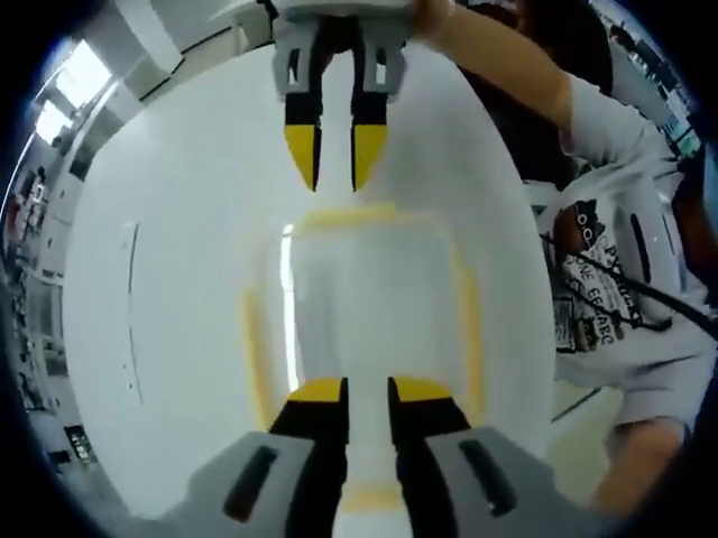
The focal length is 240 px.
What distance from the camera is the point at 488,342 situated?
20.2 cm

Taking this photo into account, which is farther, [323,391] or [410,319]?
[410,319]

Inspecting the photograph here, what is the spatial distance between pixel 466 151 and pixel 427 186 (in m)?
0.079

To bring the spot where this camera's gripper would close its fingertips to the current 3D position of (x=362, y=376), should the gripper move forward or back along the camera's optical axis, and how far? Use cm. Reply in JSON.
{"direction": "forward", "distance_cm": 7.7}

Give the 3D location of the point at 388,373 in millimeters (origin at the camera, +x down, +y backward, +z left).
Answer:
(96, -201, -21)

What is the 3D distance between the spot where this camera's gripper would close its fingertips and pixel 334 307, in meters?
0.096

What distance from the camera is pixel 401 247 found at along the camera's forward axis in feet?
0.737

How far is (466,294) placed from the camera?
21.3cm

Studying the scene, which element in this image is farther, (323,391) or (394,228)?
(394,228)

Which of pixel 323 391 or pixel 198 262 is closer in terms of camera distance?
pixel 323 391

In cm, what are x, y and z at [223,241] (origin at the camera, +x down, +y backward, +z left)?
(-3.1, -23.5, 16.1)

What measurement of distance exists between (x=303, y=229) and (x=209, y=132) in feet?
0.884

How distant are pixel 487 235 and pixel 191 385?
0.379m

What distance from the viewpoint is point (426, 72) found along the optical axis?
0.939 feet

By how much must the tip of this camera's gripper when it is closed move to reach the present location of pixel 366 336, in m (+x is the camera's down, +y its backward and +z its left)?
(0.011, -0.085, -0.004)

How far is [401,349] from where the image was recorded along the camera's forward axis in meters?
0.205

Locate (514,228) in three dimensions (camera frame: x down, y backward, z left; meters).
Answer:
(-0.045, -0.224, -0.166)

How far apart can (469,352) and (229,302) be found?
248 millimetres

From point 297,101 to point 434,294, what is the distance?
195 millimetres

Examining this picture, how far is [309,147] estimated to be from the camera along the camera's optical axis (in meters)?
0.139

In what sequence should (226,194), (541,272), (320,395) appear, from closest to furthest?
1. (320,395)
2. (541,272)
3. (226,194)

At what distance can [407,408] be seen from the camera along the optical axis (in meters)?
0.080

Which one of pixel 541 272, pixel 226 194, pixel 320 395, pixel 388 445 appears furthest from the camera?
pixel 226 194

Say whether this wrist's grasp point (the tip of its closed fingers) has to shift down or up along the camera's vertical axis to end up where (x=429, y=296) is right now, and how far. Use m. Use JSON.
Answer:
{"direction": "up", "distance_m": 0.024}

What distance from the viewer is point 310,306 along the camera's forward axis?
21.7 centimetres

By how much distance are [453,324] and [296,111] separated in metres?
0.217

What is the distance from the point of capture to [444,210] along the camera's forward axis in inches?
9.09
